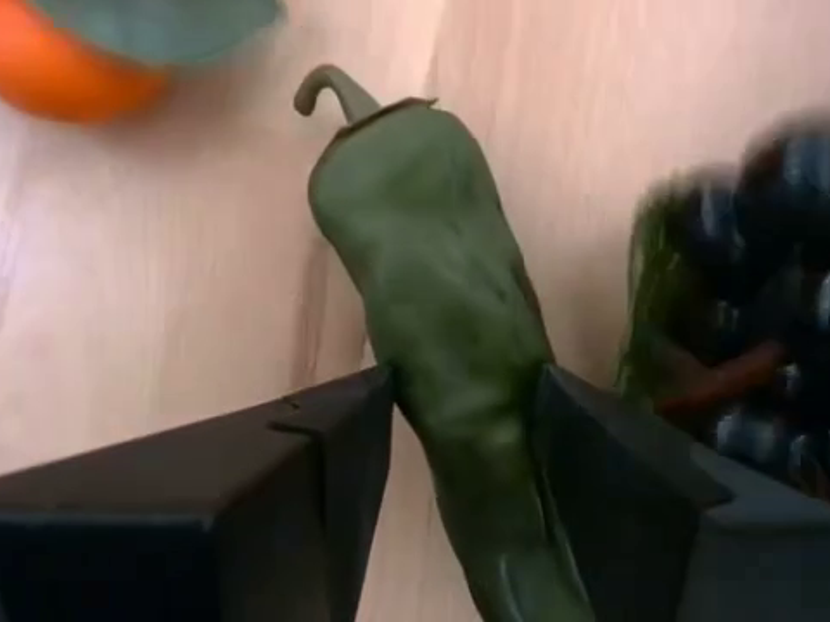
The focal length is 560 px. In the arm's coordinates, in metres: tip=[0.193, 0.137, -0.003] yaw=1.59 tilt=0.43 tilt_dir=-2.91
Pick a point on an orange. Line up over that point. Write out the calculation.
Orange: at (42, 61)
Spot straight below the gripper: (467, 406)
Error right in the image ≈ -0.076 m
Error up in the image ≈ 0.063 m
Image right, in the arm's axes = (cos(yaw), sin(yaw)) = (cos(1.59), sin(1.59)) = (-0.019, 1.000)
Image up, in the arm's axes = (-sin(yaw), cos(yaw)) = (-1.000, -0.019)
Move = error right * image right + error up * image up = -0.076 * (-0.019, 1.000) + 0.063 * (-1.000, -0.019) = (-0.062, -0.077) m
New position = tip + move = (0.193, 0.137) + (-0.062, -0.077) = (0.131, 0.060) m
Distance to move = sqrt((-0.062)^2 + (-0.077)^2) = 0.099 m
Already lined up (within 0.02 m)? 0.099 >= 0.02, so no
